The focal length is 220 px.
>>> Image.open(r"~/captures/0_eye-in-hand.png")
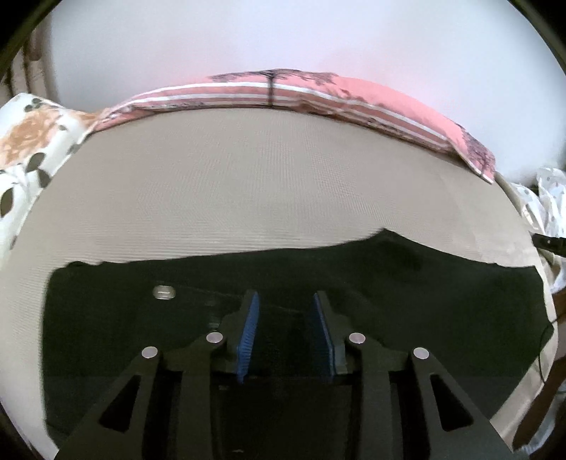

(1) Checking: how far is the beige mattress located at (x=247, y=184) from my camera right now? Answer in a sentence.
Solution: From where the picture was taken, the beige mattress located at (x=247, y=184) is about 0.232 meters away.
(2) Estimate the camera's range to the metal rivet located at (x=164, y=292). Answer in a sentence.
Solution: The z-distance from the camera to the metal rivet located at (x=164, y=292) is 0.133 meters.
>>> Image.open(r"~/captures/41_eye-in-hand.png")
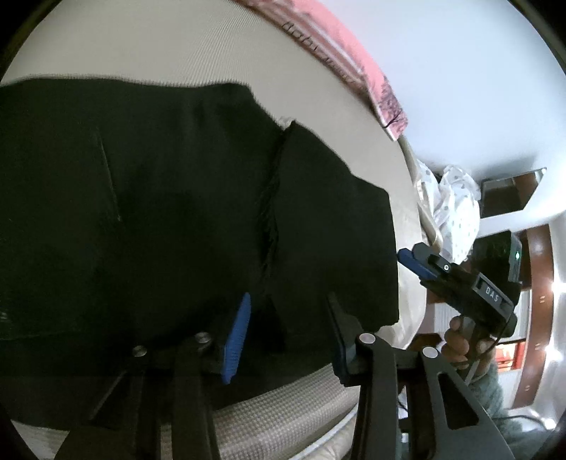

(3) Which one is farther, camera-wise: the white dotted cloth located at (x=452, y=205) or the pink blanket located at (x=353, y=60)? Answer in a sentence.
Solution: As for the white dotted cloth located at (x=452, y=205) and the pink blanket located at (x=353, y=60), the farther away is the white dotted cloth.
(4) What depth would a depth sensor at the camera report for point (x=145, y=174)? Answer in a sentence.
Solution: Relative to the camera, point (x=145, y=174) sits at a depth of 0.101 meters.
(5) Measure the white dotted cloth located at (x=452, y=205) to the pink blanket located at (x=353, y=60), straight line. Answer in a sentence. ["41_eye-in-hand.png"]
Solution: The pink blanket located at (x=353, y=60) lies at a distance from the white dotted cloth located at (x=452, y=205) of about 0.961 meters.
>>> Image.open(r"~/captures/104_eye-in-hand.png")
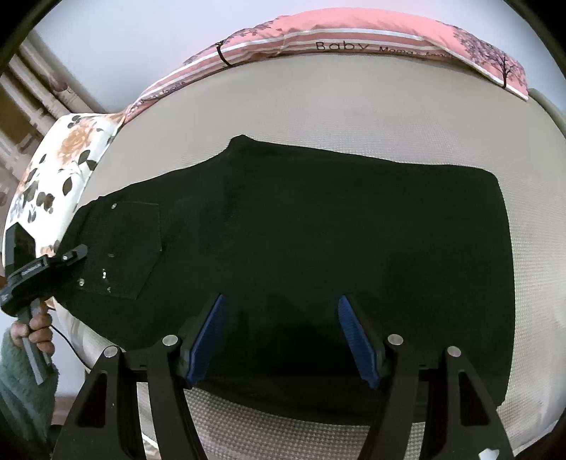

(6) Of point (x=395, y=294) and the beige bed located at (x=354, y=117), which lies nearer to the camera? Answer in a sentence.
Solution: Of the two, point (x=395, y=294) and the beige bed located at (x=354, y=117), the one nearest the camera is point (x=395, y=294).
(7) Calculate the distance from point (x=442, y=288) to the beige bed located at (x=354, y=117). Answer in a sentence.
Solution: Measured in 3D, the distance from point (x=442, y=288) to the beige bed located at (x=354, y=117) is 0.193 meters.
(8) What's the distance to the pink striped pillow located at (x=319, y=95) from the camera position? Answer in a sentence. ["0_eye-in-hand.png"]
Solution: The depth of the pink striped pillow located at (x=319, y=95) is 0.315 meters.
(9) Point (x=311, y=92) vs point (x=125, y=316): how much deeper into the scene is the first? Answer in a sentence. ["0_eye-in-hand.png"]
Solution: Taking point (x=125, y=316) as the reference, point (x=311, y=92) is farther away by 0.194 meters.
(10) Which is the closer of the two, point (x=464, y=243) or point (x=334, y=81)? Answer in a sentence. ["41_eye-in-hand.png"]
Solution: Between point (x=464, y=243) and point (x=334, y=81), the one more in the foreground is point (x=334, y=81).
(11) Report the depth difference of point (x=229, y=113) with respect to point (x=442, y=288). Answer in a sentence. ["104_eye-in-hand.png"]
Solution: How much farther point (x=229, y=113) is than point (x=442, y=288) from the camera: 0.160 meters.
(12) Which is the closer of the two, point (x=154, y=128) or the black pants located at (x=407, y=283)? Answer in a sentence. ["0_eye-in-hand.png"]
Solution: Comparing point (x=154, y=128) with the black pants located at (x=407, y=283), the nearer to the camera is the black pants located at (x=407, y=283).
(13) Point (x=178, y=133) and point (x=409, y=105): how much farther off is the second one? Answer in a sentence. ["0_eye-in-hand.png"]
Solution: Measured from the camera, point (x=409, y=105) sits behind point (x=178, y=133) by 0.043 meters.
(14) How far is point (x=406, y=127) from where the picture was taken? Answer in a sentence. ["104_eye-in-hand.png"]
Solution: The z-distance from the camera to point (x=406, y=127) is 0.182 meters.
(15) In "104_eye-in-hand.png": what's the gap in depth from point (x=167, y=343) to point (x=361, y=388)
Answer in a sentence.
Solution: Point (x=361, y=388) is more remote from the camera than point (x=167, y=343) by 0.030 meters.
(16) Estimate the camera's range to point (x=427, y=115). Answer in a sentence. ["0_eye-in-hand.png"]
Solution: The camera is separated from point (x=427, y=115) by 0.328 meters.
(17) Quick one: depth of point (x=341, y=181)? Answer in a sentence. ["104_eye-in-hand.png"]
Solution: The camera is separated from point (x=341, y=181) by 0.162 meters.
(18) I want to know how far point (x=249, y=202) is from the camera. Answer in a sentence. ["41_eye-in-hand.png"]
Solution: The range from the camera to point (x=249, y=202) is 0.148 meters.
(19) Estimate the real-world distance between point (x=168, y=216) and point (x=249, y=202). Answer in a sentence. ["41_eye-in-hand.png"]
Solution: The distance of point (x=168, y=216) from point (x=249, y=202) is about 0.057 meters.
